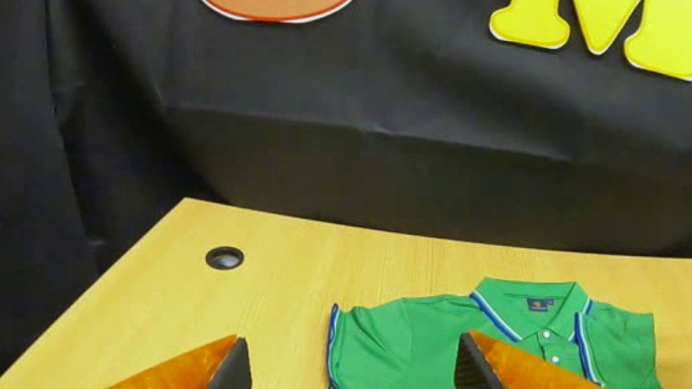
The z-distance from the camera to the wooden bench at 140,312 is 41.8 cm.
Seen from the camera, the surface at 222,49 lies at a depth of 53.9 cm.
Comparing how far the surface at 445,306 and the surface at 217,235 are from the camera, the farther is the surface at 217,235.
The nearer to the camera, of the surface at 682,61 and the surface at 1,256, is the surface at 682,61.
